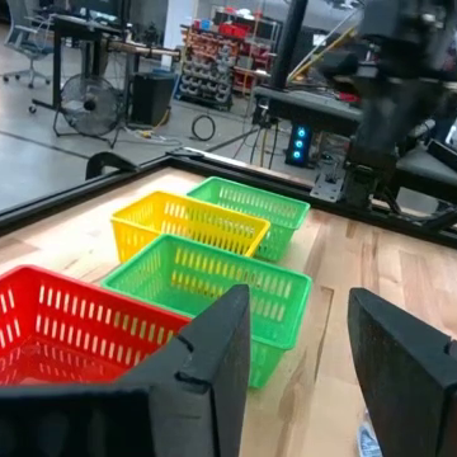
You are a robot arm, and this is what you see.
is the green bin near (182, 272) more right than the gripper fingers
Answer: no
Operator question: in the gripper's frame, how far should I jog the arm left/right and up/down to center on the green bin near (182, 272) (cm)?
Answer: Move 9.8 centimeters left and 12.7 centimeters down.
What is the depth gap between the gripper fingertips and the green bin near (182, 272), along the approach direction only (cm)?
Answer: Close to 28.6 centimeters.
